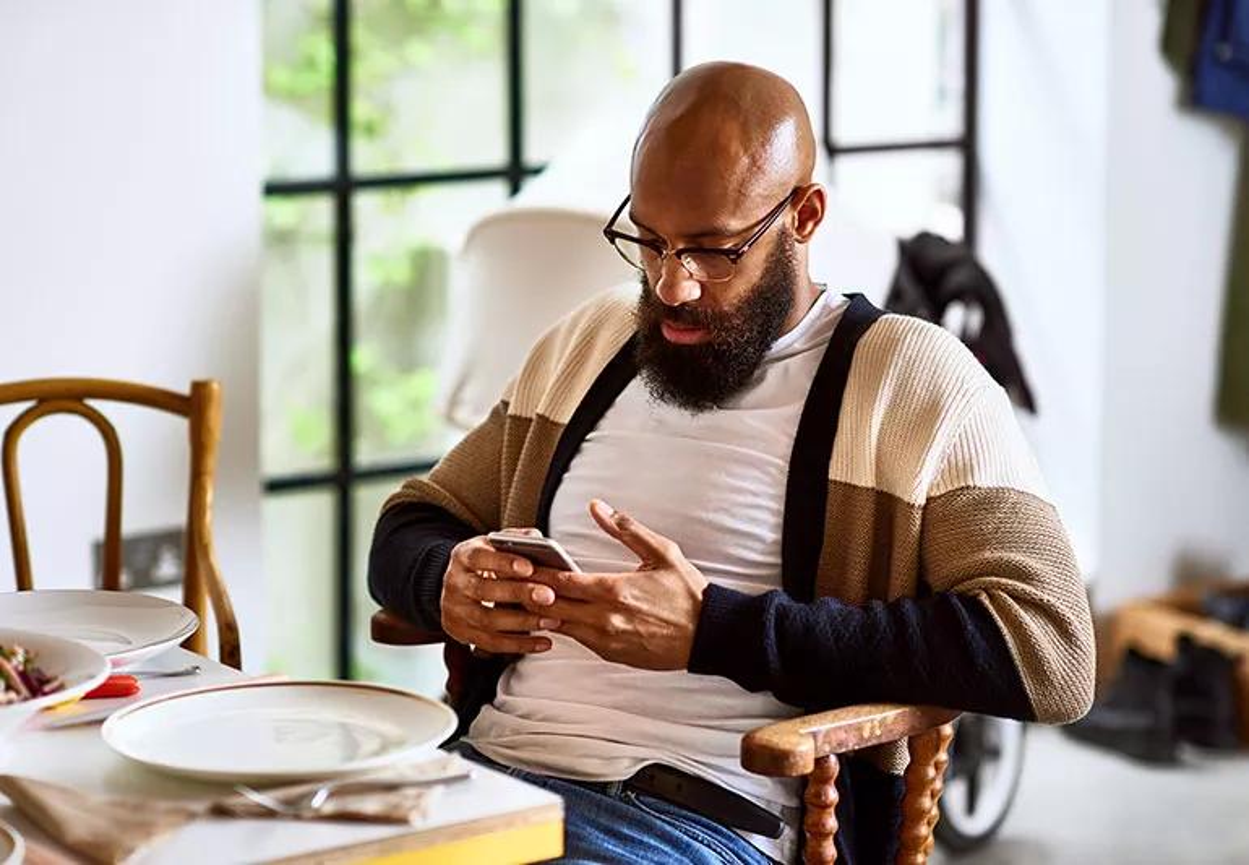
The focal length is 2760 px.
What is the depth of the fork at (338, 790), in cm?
188.0
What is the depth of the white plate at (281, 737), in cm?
200.3
